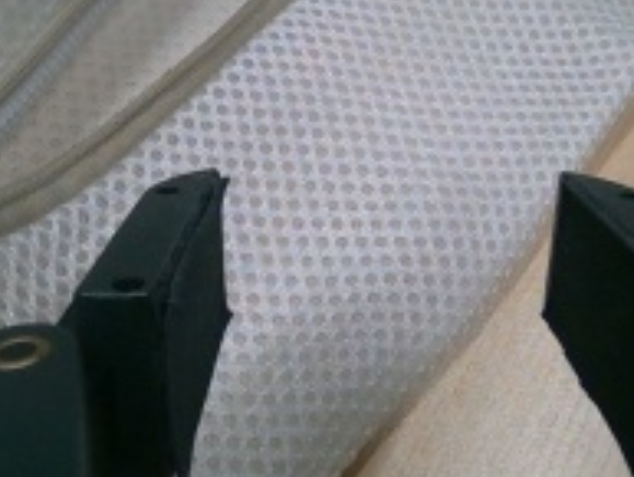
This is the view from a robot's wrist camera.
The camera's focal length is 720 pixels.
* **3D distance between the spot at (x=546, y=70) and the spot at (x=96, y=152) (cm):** 11
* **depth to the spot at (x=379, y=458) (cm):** 14
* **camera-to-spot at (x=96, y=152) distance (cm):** 14
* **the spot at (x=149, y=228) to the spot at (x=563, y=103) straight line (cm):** 12
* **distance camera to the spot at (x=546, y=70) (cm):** 18
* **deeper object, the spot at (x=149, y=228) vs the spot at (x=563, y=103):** spot at (x=563, y=103)
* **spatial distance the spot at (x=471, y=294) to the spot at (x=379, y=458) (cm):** 4
